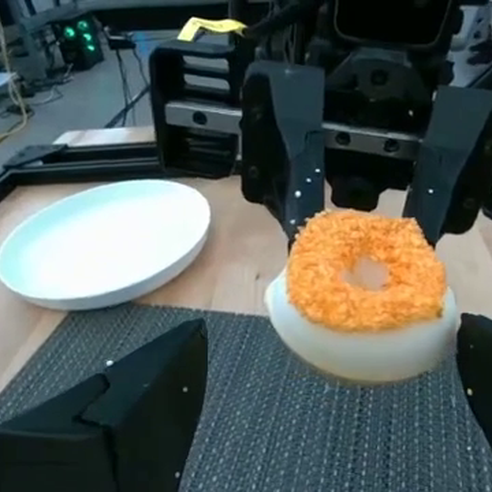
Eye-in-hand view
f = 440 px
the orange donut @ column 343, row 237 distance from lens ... 12cm
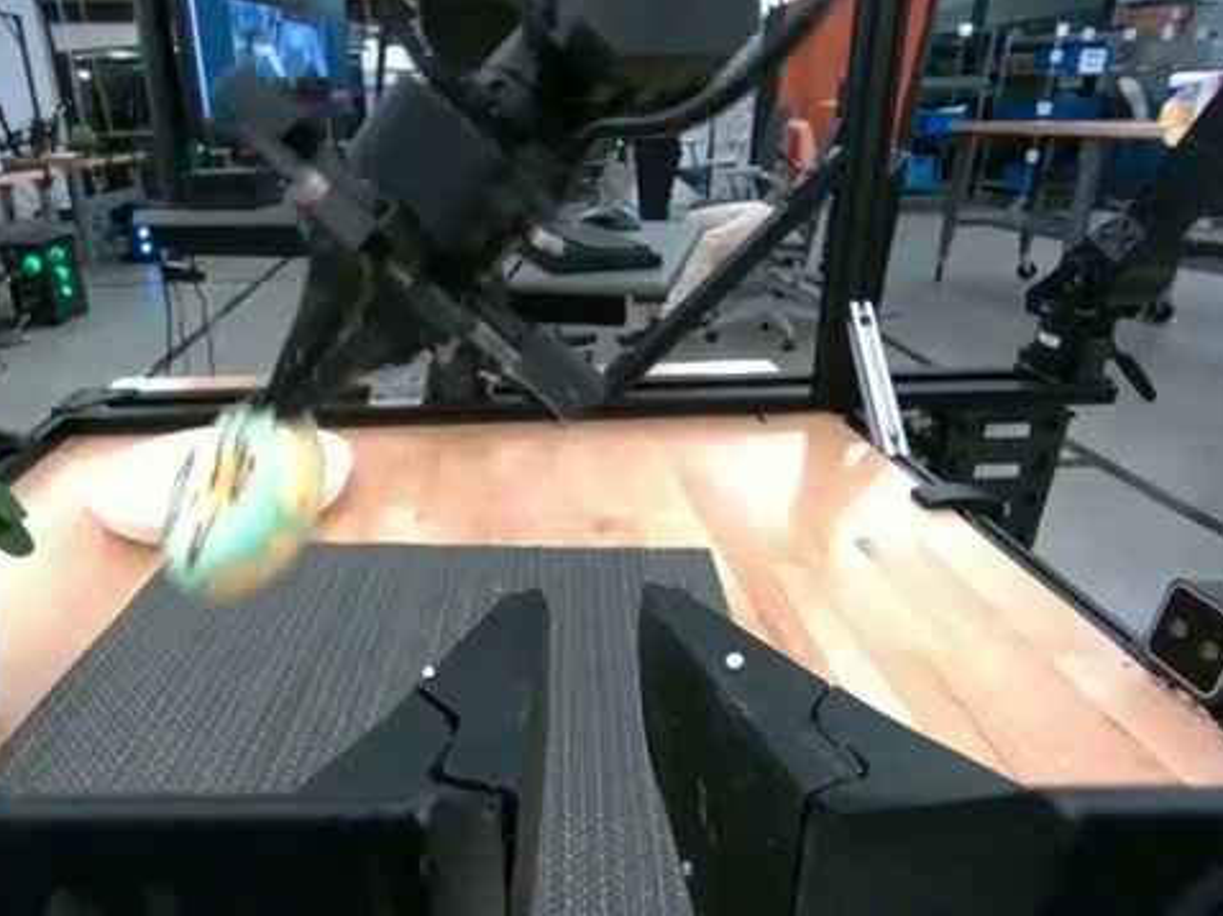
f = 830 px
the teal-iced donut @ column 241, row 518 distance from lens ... 30cm
